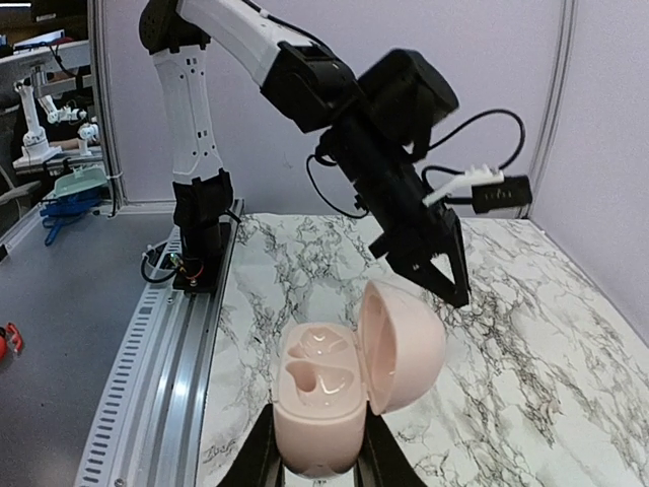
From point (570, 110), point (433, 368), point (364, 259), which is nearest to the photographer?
point (433, 368)

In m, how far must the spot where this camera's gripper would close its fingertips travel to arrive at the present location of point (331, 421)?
0.035

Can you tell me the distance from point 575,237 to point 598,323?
26.5 centimetres

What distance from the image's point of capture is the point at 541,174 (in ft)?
2.521

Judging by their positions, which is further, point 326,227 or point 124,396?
point 326,227

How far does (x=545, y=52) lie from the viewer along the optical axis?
2.065 feet

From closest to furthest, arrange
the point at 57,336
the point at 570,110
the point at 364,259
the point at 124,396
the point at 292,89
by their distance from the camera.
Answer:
1. the point at 292,89
2. the point at 124,396
3. the point at 57,336
4. the point at 364,259
5. the point at 570,110

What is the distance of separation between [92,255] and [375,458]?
654mm

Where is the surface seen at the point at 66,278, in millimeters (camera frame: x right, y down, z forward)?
(-429, 64, 495)

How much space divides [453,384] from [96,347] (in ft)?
1.505

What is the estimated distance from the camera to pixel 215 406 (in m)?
0.340

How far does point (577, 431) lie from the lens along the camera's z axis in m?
0.297

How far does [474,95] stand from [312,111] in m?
0.573

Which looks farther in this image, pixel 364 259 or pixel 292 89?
pixel 364 259

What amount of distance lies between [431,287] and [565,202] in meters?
0.628

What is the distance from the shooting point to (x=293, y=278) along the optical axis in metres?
0.541

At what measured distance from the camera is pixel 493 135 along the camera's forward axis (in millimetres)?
738

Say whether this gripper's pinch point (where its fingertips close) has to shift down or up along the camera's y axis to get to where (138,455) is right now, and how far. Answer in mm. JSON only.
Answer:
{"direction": "down", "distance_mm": 164}

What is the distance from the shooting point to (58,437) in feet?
0.879

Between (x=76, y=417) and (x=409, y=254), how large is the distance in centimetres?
39.8

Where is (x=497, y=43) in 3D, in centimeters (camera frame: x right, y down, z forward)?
(40.6, -44.1, 62.1)

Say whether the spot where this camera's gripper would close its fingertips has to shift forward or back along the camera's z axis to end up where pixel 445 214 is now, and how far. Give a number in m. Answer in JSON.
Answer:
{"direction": "forward", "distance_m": 0.197}

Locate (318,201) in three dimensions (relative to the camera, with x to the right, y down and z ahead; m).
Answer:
(0.008, -0.089, 0.784)

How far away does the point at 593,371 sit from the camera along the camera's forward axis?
0.372 meters

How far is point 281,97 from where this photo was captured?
30.5 centimetres

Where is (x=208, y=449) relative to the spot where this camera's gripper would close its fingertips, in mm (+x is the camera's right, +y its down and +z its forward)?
(-107, 155, 200)

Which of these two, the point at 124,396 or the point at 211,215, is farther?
the point at 211,215
